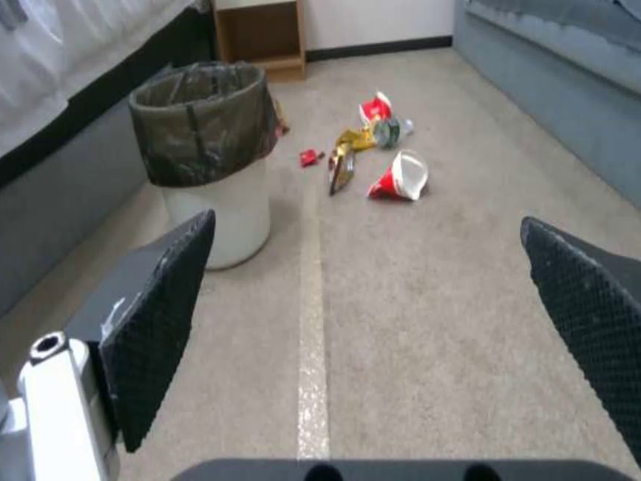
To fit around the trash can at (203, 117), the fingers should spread 224 mm.
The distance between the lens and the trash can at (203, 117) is 586 mm.
